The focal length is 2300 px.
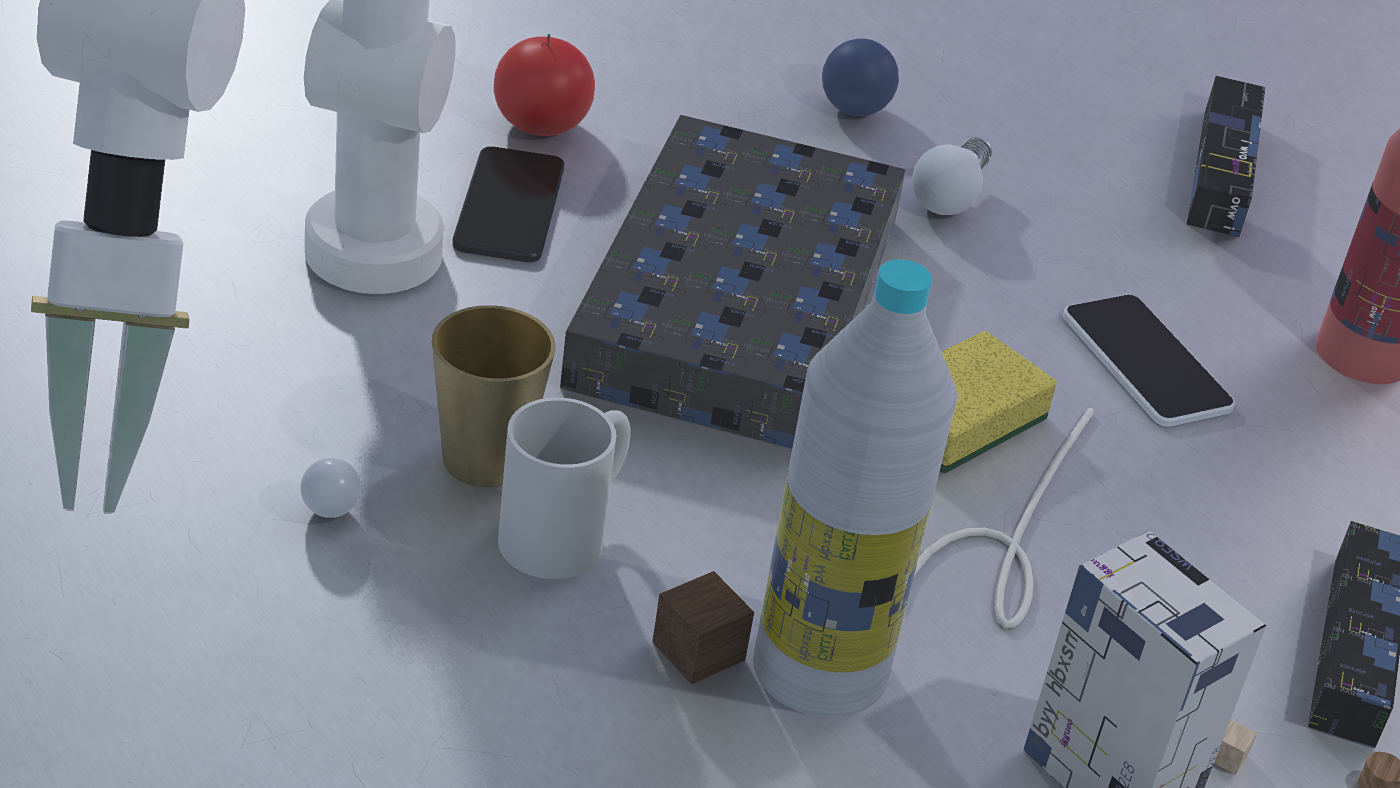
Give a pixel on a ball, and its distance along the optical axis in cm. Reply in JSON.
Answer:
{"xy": [860, 77], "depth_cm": 195.9}

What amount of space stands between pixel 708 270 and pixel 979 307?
0.771 ft

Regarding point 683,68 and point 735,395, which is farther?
point 683,68

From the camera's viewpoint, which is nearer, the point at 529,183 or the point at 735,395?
the point at 735,395

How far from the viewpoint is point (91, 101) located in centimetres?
124.7

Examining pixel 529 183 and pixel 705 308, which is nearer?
pixel 705 308

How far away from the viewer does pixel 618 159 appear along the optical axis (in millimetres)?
1906

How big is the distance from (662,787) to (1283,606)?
0.47 m

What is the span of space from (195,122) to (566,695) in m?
0.69

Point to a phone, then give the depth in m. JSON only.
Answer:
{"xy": [1148, 360], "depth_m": 1.761}

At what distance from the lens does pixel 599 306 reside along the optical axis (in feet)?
5.43

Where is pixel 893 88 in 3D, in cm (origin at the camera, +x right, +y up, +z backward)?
(16.6, 26.3, -197.6)

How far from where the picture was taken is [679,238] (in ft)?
5.69

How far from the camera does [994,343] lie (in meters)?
1.71

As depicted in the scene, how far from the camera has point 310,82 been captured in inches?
64.18

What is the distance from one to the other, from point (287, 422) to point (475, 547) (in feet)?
0.58

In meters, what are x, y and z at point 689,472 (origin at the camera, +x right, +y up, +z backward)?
(-0.007, -0.055, -1.607)

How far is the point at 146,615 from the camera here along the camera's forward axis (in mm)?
1438

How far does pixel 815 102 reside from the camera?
2.02m
